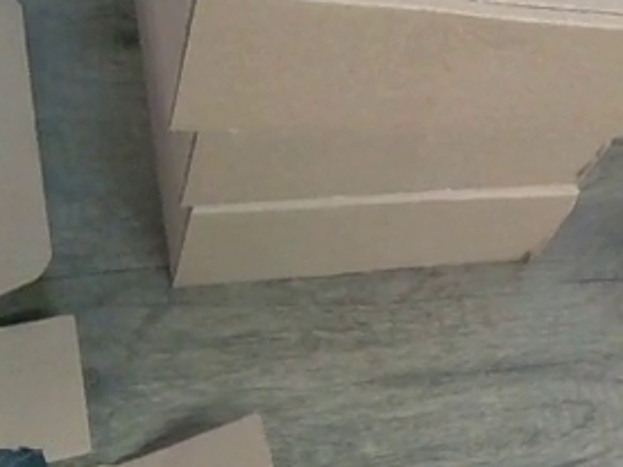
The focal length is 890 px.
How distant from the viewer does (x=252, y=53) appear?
264mm

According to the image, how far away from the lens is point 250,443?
0.343 metres

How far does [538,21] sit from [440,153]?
0.089m

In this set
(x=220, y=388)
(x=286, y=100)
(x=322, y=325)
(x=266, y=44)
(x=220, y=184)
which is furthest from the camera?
(x=322, y=325)

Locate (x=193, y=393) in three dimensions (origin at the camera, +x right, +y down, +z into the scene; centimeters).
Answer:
(-4.7, 6.5, 38.0)

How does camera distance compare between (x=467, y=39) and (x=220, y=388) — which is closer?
(x=467, y=39)

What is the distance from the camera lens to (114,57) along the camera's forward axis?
0.465 metres

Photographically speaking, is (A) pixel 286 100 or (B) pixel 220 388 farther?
(B) pixel 220 388

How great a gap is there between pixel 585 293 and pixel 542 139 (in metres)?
0.128

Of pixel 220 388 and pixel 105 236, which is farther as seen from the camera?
pixel 105 236

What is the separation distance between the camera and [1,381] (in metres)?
0.357

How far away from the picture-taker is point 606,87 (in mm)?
307

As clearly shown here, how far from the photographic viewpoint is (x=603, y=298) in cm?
45.1

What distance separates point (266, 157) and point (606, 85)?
126 mm

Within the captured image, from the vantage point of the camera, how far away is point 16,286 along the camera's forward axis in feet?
1.209

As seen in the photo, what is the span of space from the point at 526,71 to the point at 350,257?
0.481 ft

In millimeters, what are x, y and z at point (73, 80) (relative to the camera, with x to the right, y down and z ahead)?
(-114, -75, 452)

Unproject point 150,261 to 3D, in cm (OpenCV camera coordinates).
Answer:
(-6.9, 1.2, 40.8)

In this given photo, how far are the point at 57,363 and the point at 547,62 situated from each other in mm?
217

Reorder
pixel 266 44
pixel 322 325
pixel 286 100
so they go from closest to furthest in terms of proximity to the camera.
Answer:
pixel 266 44, pixel 286 100, pixel 322 325

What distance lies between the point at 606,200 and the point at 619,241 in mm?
27

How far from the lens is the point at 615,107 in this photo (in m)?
0.321

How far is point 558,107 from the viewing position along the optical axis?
31.5 centimetres
